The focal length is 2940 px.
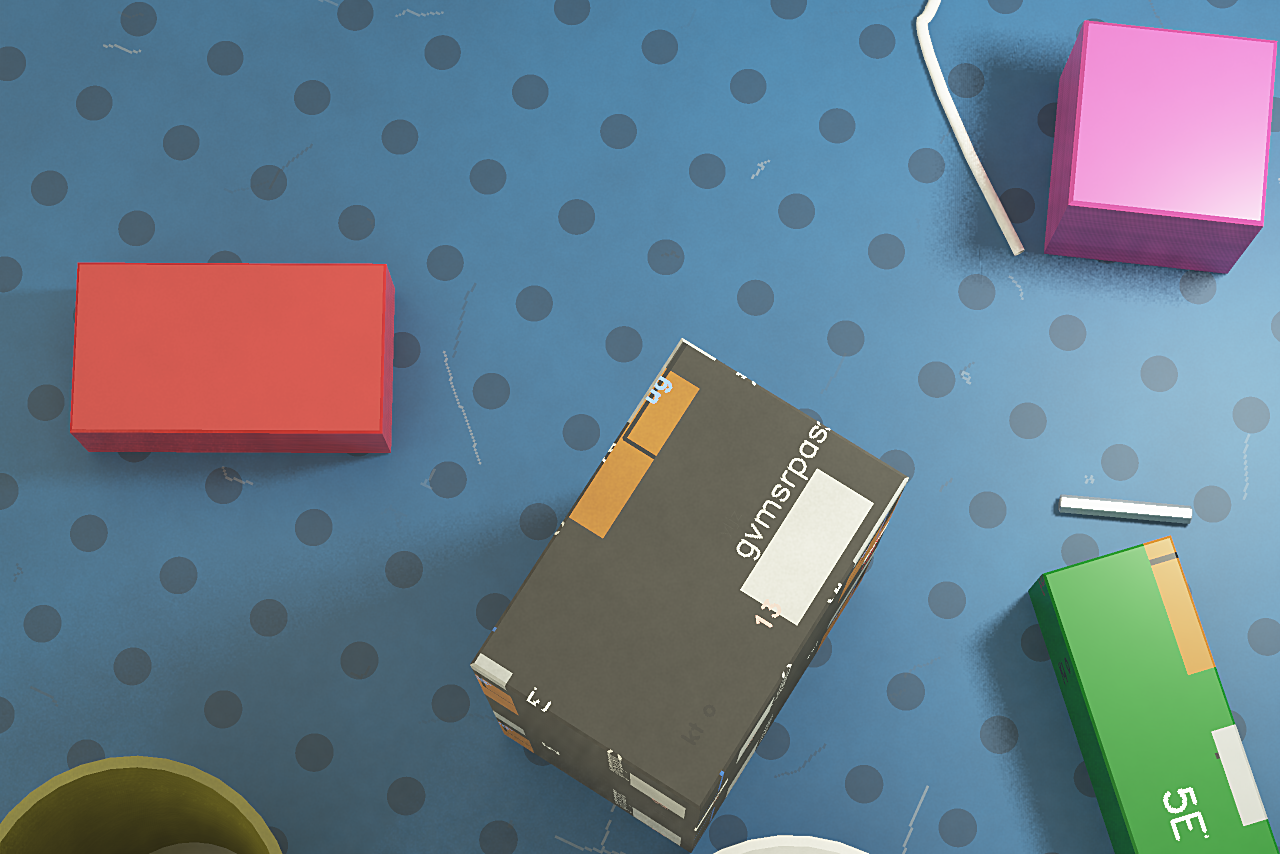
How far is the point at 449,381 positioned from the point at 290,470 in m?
0.055

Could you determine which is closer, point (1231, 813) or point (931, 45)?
point (1231, 813)

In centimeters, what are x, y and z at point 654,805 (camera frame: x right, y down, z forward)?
(0.4, 10.0, 77.7)

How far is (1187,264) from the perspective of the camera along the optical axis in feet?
2.945

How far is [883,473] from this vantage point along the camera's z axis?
2.359 feet

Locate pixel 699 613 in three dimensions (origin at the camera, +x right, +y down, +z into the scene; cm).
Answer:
(1.4, 4.5, 71.2)

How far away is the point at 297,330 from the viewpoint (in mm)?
870

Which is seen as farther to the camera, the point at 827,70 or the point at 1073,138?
the point at 827,70

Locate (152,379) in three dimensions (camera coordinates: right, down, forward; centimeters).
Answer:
(-14.4, -1.4, 86.7)

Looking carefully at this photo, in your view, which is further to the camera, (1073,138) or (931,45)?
(931,45)

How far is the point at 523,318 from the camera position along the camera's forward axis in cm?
90.2

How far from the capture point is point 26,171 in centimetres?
91.2

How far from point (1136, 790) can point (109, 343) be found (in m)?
0.326

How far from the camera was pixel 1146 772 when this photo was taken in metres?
0.838

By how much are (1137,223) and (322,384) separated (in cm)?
24.4

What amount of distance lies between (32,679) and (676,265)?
0.232 m

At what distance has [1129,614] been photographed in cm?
84.7

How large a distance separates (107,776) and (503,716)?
109mm

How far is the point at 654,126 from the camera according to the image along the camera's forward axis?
914 mm

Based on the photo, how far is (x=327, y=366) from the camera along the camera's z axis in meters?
0.867

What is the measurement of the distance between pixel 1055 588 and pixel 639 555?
0.181m
